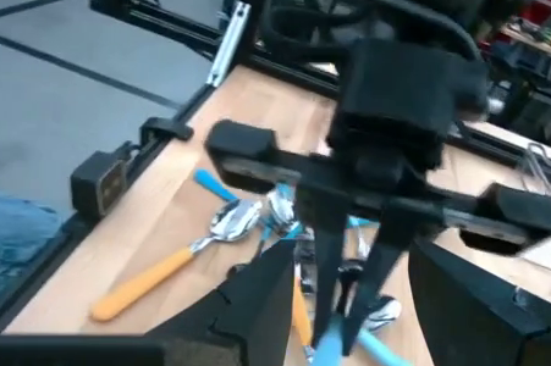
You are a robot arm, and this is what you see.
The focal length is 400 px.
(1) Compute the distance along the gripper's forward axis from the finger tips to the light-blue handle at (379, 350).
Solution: 18.1 centimeters or so.
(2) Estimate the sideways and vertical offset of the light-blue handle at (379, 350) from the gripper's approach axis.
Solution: It's 4.9 centimeters to the right and 20.4 centimeters down.
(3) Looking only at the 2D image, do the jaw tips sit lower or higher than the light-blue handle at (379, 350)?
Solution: In the 2D image, the jaw tips appear higher than the light-blue handle at (379, 350).
